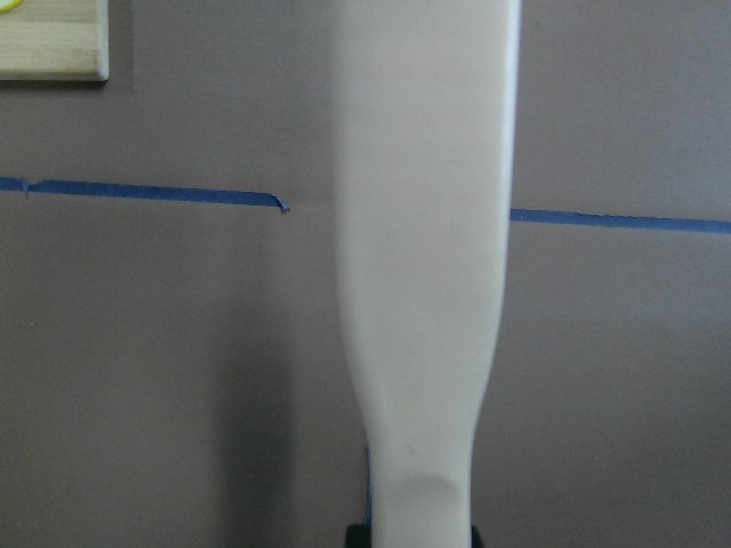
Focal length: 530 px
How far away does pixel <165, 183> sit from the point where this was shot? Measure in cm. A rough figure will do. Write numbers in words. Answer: Forty centimetres
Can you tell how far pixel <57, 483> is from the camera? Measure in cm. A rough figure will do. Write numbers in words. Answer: Forty centimetres
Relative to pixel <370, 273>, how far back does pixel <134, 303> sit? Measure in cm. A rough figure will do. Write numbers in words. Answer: Twenty-seven centimetres
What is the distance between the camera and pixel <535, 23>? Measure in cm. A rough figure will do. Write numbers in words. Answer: Forty-three centimetres
